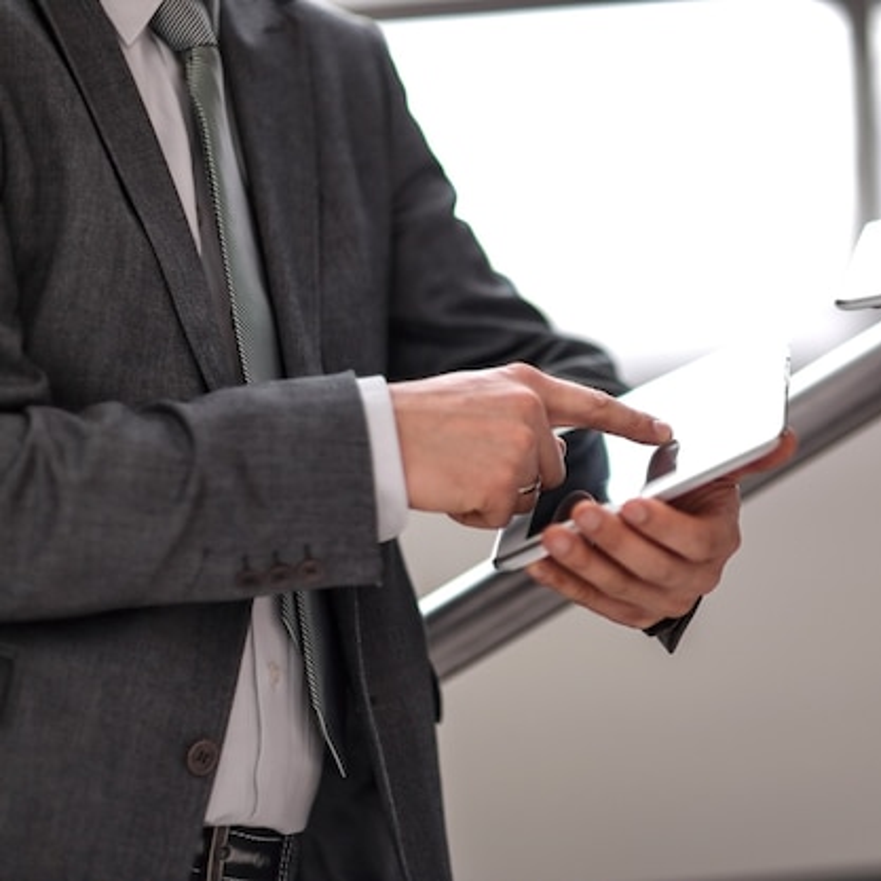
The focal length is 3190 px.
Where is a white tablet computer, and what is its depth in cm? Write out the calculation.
Position in the image: (698, 451)
Edges: (493, 550), (789, 364)
Size in the image = sqrt((789 - 493)^2 + (550 - 364)^2) = 350 px
True size: about 19.7 cm
Distance from the camera = focal length * true size / size in the image = 3190 * 19.7 / 350 = 179.6 cm
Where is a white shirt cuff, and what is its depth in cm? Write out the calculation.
Position in the image: (385, 459)
Edges: (375, 377), (396, 537)
Size in the image = sqrt((396 - 375)^2 + (537 - 377)^2) = 161 px
True size: about 8.6 cm
Distance from the camera = focal length * true size / size in the image = 3190 * 8.6 / 161 = 170.4 cm
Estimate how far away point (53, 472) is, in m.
1.63
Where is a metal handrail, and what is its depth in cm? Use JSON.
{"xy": [812, 419], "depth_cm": 211.3}
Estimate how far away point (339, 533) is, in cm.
167.1
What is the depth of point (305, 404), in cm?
167.7
